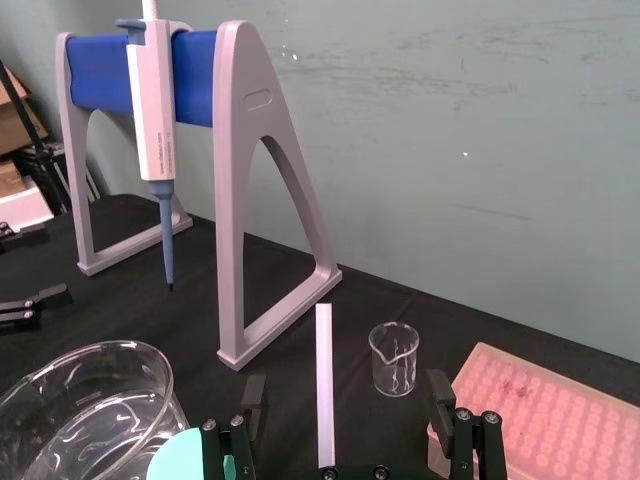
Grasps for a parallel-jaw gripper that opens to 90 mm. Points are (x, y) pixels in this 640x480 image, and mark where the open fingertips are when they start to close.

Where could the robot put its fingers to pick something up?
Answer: [[357, 362], [430, 366]]

